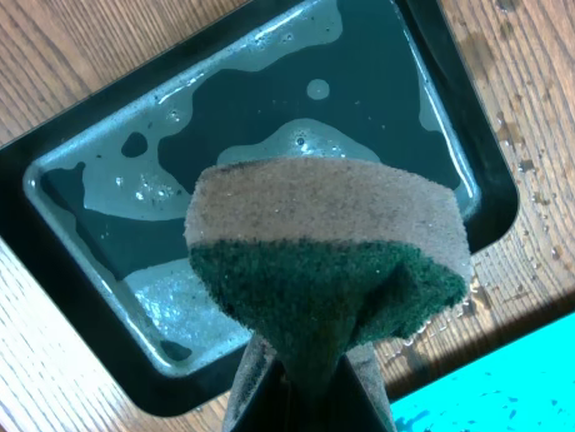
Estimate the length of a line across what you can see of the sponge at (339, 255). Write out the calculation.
Real span ≈ 4.5 cm
Endpoints: (272, 159), (395, 335)
Apparent span = √((395 − 272)² + (335 − 159)²) = 215 px
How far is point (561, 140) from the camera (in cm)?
28.1
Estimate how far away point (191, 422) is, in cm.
30.5
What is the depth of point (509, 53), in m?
0.26
